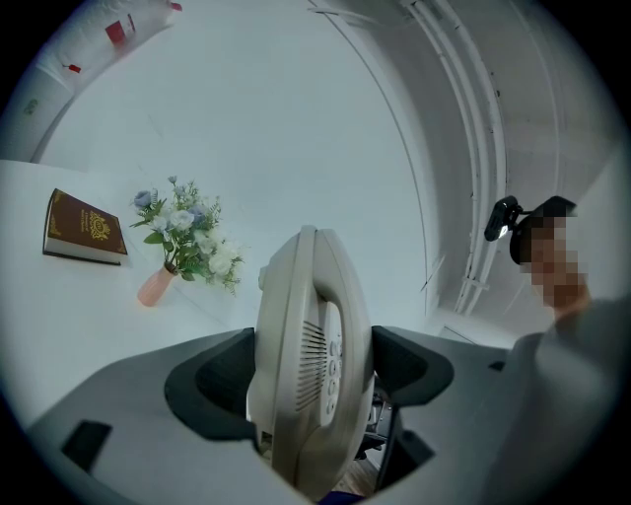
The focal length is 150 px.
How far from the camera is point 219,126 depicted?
34.7 centimetres

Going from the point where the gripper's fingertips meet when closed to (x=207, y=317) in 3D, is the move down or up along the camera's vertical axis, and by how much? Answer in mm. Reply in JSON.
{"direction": "down", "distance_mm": 188}

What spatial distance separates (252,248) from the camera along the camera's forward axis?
20.12 inches

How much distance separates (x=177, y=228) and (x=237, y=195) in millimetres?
267

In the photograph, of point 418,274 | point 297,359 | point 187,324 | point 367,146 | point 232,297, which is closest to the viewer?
point 297,359

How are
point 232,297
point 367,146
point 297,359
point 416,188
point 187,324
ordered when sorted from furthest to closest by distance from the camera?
point 416,188 → point 367,146 → point 232,297 → point 187,324 → point 297,359

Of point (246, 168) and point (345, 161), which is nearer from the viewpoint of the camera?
point (246, 168)

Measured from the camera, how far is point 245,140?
1.310ft

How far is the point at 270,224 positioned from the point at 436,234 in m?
1.490

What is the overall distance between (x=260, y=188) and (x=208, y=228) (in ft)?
0.852

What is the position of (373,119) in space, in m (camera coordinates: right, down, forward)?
(0.309, -0.692, 0.588)

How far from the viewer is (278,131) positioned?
436 mm

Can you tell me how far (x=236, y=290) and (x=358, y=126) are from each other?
2.951 ft

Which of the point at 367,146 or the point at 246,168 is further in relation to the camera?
the point at 367,146

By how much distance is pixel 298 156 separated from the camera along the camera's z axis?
494 millimetres

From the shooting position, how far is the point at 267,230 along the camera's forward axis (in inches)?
20.44

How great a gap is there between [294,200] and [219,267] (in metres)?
0.387

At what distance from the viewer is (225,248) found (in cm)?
26.8

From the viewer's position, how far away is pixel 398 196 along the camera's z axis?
800mm

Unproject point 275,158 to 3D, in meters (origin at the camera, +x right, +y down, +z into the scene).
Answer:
(-0.133, -0.332, 0.461)

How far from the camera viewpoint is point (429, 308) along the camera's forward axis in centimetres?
172.3

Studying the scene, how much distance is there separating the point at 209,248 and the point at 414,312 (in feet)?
6.324

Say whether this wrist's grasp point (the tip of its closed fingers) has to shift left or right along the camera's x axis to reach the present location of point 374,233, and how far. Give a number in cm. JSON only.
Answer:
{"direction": "right", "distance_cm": 32.2}

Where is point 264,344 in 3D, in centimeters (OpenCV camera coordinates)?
(-2.7, 5.0, 7.2)

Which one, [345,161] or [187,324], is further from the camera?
[345,161]

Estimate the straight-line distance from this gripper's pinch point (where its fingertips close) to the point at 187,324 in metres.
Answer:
0.494

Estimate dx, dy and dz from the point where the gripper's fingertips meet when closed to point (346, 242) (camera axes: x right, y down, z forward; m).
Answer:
(0.149, -0.105, 0.587)
